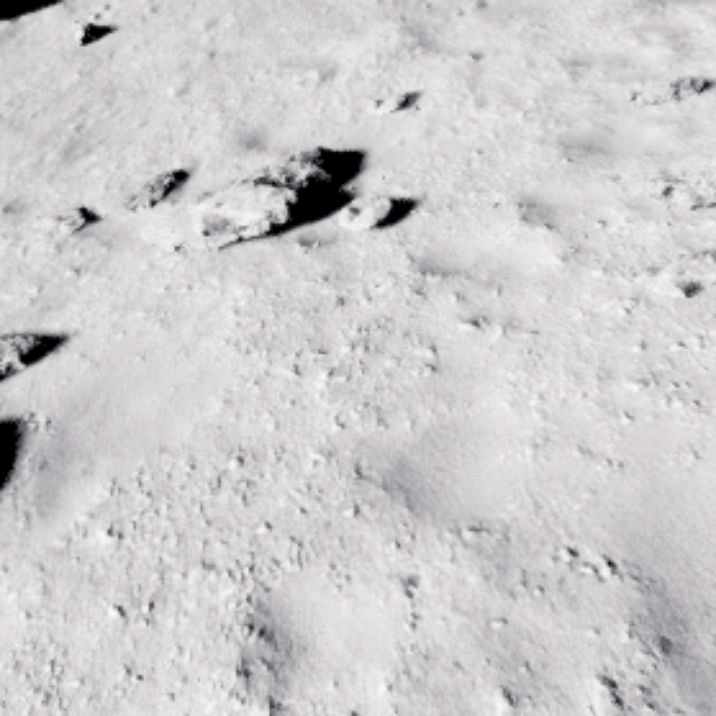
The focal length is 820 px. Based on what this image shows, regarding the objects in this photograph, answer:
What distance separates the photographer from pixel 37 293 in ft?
26.5

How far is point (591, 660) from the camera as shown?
4091mm

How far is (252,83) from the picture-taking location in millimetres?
11065

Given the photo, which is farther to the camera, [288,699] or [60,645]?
[60,645]

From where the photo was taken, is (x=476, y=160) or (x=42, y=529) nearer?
(x=42, y=529)

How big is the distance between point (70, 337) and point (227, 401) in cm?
198

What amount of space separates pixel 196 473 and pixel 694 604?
3.15 m

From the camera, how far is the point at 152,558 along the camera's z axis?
534 cm

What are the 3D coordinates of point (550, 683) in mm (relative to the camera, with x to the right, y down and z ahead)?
(886, 1426, 4079)

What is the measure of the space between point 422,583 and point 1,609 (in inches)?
101

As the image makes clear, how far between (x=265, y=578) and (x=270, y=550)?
0.18 m

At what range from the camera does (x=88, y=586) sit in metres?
5.31

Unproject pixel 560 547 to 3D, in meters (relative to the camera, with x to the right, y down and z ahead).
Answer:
(1.07, 0.95, 4.56)

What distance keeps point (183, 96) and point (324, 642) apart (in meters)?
8.73

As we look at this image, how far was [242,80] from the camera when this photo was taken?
11.2 meters

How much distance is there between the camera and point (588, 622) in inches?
166

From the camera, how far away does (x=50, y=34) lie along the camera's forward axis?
551 inches

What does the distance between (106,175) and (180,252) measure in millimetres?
2584

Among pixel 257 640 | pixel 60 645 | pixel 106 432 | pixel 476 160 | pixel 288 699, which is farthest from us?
pixel 476 160

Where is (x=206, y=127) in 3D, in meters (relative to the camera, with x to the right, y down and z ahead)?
(-1.96, -3.03, 10.34)

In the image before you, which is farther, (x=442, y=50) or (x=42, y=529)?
(x=442, y=50)

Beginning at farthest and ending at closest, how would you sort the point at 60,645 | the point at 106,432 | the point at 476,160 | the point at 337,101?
1. the point at 337,101
2. the point at 476,160
3. the point at 106,432
4. the point at 60,645

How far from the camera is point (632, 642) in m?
4.09
